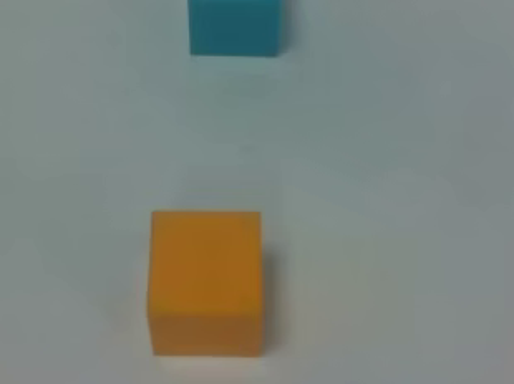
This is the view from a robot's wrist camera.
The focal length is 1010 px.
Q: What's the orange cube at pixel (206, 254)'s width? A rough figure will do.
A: approx. 4 cm
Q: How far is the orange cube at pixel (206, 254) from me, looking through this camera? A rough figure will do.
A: approx. 32 cm
